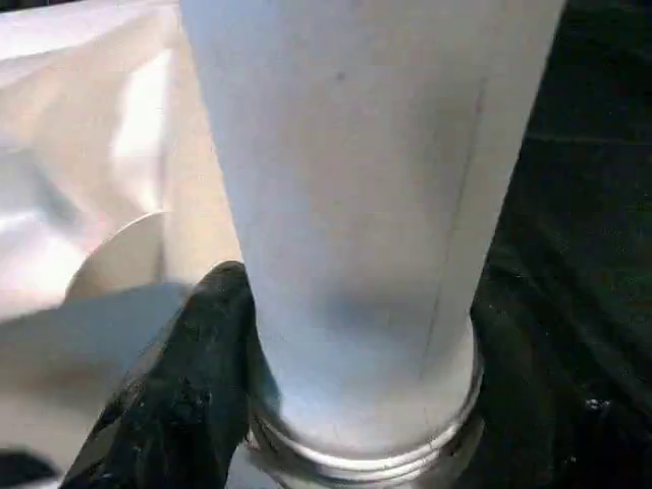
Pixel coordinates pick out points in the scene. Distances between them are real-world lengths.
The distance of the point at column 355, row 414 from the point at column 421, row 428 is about 1.4 centimetres.
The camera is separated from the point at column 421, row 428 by 8.0 centimetres.
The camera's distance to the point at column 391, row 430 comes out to 8.0 centimetres.
